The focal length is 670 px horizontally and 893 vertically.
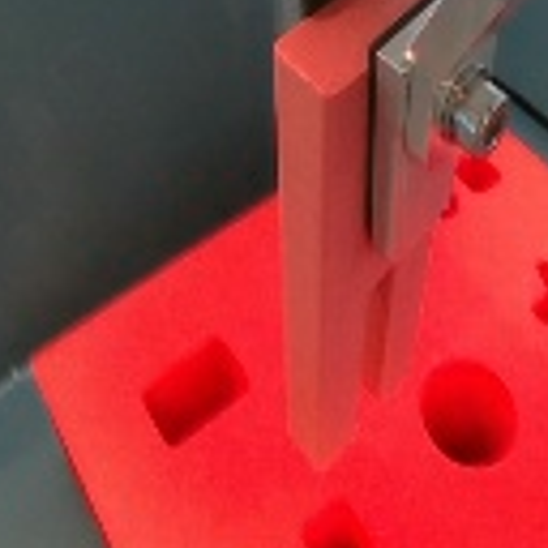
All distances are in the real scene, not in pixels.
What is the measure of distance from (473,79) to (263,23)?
25.1 cm

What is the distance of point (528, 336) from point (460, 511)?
6.8 centimetres

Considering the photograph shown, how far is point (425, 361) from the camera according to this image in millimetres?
253

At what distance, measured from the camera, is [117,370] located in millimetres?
259

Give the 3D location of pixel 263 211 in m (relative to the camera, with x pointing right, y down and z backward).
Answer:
(-0.004, -0.020, -0.301)

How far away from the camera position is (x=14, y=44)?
28.5 cm

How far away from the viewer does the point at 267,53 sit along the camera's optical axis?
353 mm

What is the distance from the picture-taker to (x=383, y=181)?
12.9 centimetres

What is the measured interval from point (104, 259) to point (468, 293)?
0.174 meters

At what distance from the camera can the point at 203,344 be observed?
26.3 centimetres

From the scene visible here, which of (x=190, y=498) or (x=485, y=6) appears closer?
(x=485, y=6)

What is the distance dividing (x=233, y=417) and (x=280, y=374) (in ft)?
0.073

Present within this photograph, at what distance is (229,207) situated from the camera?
14.46 inches

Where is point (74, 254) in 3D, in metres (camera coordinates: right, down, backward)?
(-0.093, -0.006, -0.324)

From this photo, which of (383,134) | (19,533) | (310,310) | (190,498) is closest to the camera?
(383,134)

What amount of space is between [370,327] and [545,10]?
0.301 metres

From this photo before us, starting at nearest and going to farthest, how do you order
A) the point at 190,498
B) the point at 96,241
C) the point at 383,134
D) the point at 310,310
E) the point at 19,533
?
the point at 383,134
the point at 310,310
the point at 190,498
the point at 19,533
the point at 96,241

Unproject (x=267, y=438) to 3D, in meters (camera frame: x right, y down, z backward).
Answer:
(-0.002, 0.044, -0.239)

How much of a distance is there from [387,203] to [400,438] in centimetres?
12.0

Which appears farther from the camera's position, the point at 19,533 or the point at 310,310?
the point at 19,533

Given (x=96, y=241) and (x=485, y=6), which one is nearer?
(x=485, y=6)

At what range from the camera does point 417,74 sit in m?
0.112

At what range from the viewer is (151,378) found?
0.839ft
